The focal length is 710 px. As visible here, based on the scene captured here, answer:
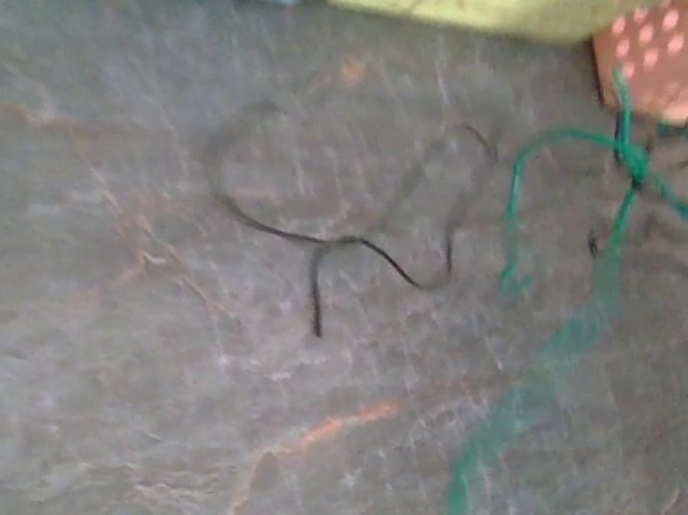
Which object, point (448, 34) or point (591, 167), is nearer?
point (448, 34)

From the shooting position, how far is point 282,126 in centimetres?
33.3

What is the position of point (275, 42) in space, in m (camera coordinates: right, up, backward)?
(-0.033, 0.102, -0.343)

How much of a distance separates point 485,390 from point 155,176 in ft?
0.642

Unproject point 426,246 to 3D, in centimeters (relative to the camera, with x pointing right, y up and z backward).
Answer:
(4.1, 0.5, -36.6)

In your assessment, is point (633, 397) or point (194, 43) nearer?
point (194, 43)

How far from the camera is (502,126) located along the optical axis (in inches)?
16.58

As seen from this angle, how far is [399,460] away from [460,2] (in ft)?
0.779

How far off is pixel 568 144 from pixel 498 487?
0.215m

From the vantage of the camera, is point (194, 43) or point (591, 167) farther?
point (591, 167)

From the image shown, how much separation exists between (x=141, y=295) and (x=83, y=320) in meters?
0.025

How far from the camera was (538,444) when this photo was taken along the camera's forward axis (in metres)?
0.376

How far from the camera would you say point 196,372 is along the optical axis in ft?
0.912

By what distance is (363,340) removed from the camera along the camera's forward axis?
32.9 cm

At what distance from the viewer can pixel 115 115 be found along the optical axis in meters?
0.286

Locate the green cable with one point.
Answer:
[512,413]

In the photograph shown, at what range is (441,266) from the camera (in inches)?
14.51

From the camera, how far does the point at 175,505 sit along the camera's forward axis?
0.850ft
